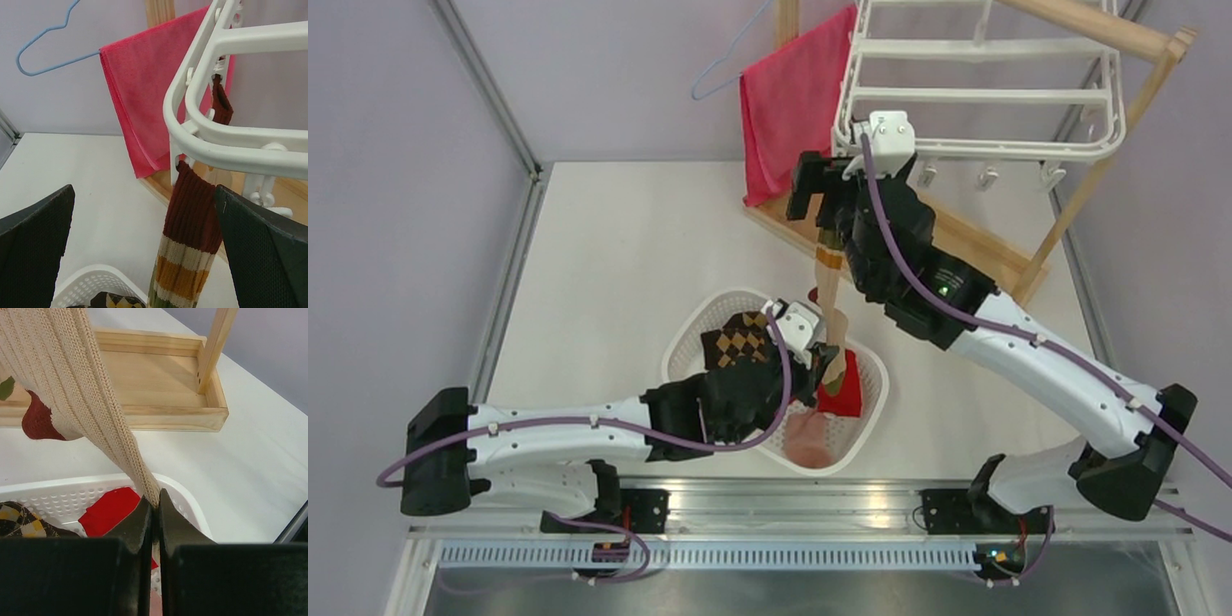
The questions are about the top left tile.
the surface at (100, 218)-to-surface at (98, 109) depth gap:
12 cm
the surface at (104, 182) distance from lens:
66 cm
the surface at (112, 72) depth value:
37 cm
